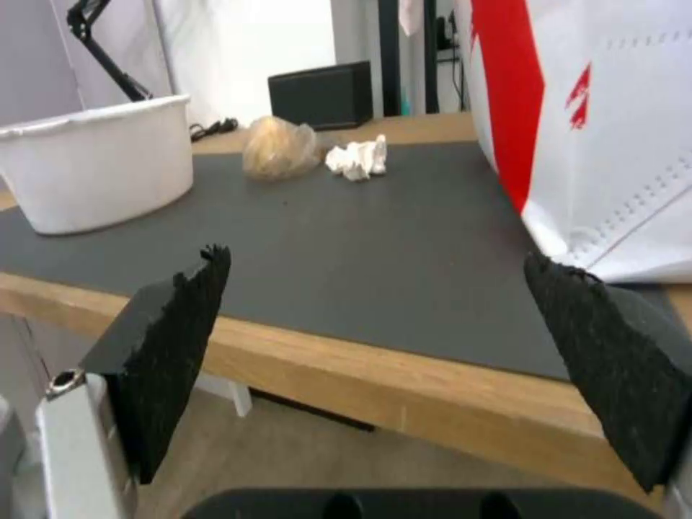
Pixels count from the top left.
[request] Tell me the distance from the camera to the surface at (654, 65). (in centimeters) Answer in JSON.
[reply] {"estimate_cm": 16.2}
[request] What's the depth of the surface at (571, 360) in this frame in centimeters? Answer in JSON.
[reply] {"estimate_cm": 9.8}
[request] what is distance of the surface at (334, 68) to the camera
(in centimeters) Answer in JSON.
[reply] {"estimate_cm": 70.9}
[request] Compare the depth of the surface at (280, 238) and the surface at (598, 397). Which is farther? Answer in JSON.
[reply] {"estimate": "surface at (280, 238)"}
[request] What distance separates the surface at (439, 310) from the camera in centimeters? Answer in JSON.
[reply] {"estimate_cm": 20.3}
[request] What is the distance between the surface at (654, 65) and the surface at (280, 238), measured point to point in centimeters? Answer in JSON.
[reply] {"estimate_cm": 25.2}
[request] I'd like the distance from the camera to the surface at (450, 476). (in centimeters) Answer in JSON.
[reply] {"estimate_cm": 101.8}
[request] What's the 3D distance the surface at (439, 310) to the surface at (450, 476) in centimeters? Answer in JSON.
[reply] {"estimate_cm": 96.3}
